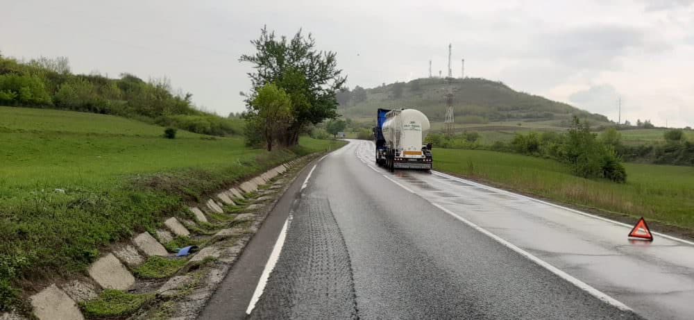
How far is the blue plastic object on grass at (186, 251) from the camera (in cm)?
798.4
